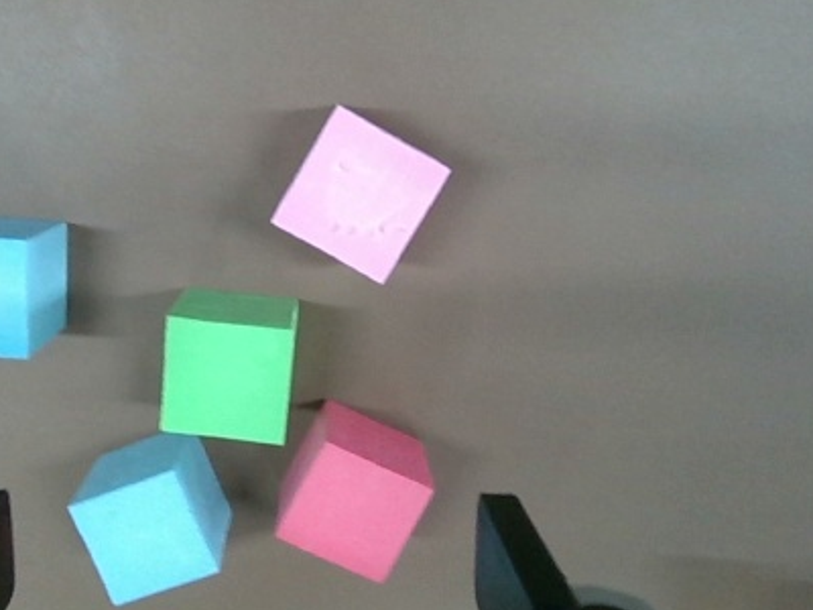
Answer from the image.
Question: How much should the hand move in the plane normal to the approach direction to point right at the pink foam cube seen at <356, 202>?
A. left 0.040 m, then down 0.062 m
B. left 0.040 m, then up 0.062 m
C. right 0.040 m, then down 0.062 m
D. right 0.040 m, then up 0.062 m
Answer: D. right 0.040 m, then up 0.062 m

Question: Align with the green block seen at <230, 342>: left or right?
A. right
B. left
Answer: B. left

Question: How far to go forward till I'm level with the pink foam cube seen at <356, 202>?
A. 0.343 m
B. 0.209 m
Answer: B. 0.209 m

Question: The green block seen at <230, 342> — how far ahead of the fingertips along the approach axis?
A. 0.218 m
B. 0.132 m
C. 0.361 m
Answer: A. 0.218 m

